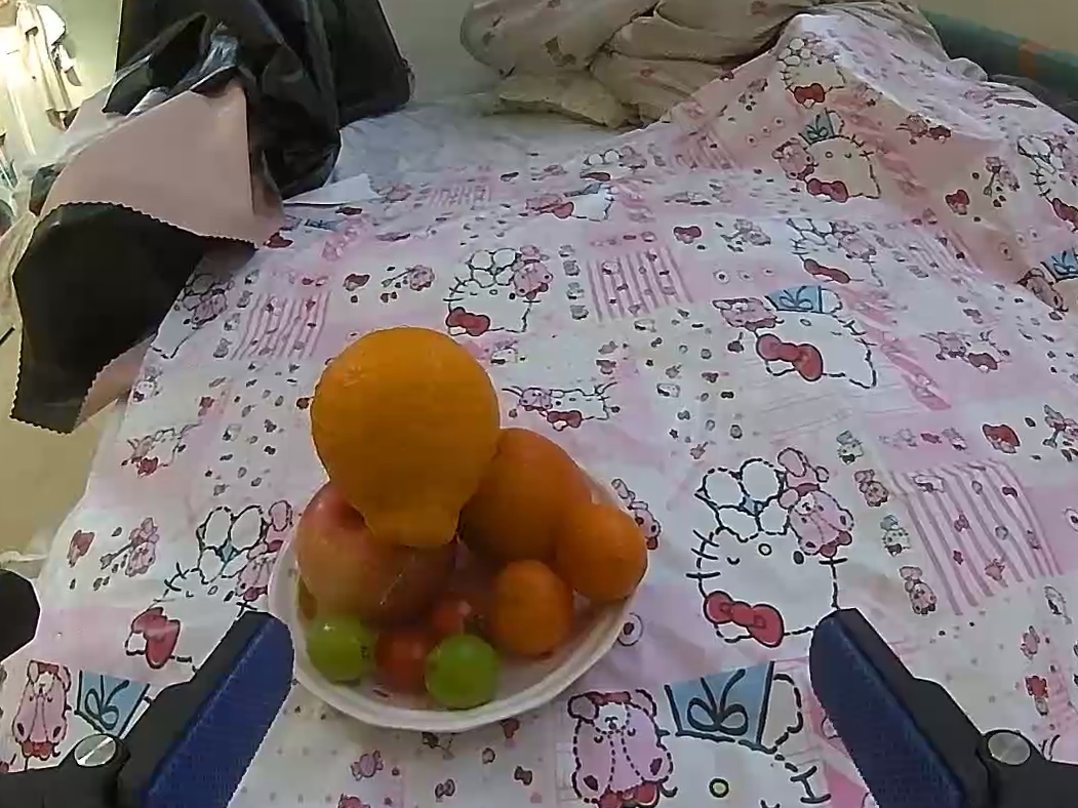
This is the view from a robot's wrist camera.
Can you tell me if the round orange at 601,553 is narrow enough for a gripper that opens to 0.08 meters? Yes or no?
yes
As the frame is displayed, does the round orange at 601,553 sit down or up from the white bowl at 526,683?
up
